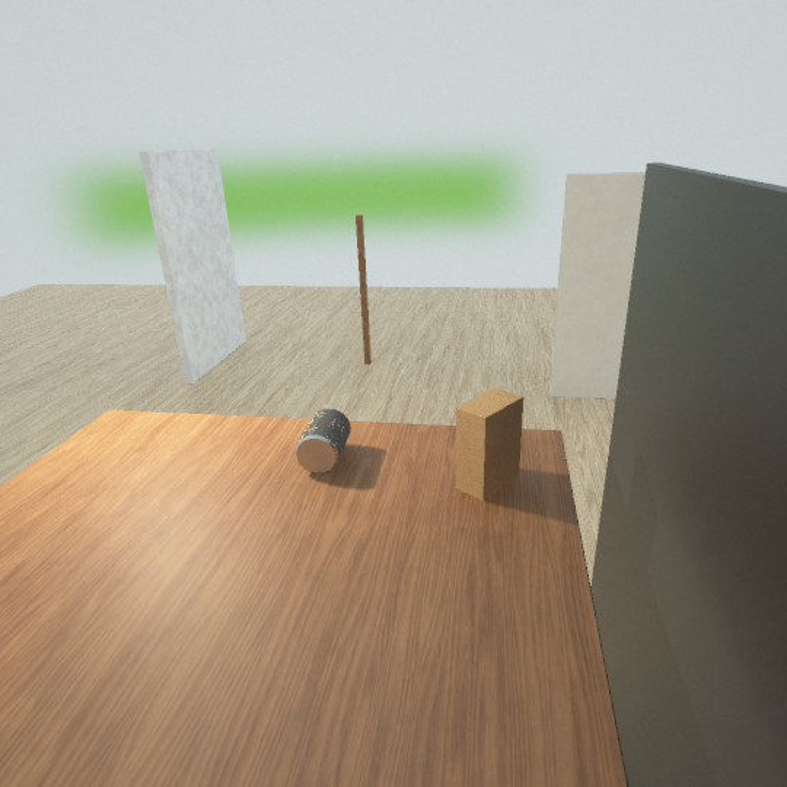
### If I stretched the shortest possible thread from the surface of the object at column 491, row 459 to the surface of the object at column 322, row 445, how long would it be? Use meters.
About 0.196 metres.

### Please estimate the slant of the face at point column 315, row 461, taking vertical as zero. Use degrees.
About 0°.

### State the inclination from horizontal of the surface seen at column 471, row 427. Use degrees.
About 90°.

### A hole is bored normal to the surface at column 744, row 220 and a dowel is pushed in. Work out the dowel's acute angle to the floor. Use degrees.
About 0°.

